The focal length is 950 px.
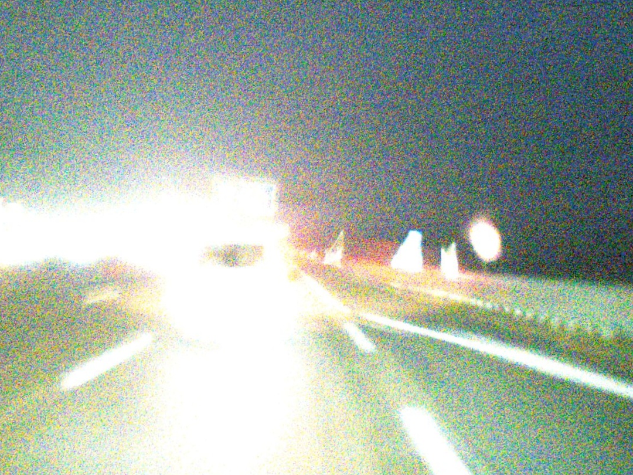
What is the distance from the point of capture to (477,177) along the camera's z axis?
102ft

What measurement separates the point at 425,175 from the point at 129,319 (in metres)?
19.2

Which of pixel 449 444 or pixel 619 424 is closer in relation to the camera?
pixel 449 444

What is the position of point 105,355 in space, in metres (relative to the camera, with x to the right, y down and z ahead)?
(-2.86, 1.53, 12.83)

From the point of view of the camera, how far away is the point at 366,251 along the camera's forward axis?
46514 mm

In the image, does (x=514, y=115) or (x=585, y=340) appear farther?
(x=514, y=115)

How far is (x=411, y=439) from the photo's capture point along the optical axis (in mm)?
7848

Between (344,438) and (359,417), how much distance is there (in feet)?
3.26

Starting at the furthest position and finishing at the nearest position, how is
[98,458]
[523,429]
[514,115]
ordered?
1. [514,115]
2. [523,429]
3. [98,458]

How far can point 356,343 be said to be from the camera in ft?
53.4

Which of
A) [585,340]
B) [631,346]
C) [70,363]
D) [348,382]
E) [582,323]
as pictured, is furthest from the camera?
[582,323]

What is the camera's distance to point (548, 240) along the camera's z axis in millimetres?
30557

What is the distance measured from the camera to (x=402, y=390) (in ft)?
35.8

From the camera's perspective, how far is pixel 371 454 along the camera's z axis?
733 cm

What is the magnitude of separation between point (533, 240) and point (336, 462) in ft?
81.5

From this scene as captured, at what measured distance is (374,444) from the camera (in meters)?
7.72

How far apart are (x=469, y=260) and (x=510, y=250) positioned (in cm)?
136

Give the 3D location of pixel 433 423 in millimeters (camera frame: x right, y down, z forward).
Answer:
(1072, 1620, 8655)

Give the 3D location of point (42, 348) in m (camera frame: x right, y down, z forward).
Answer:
(-4.24, 1.63, 14.64)

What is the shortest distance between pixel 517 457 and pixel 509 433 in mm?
1097

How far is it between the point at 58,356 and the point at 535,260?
20243 millimetres

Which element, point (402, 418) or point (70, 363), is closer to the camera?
point (402, 418)

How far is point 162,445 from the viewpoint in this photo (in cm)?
743
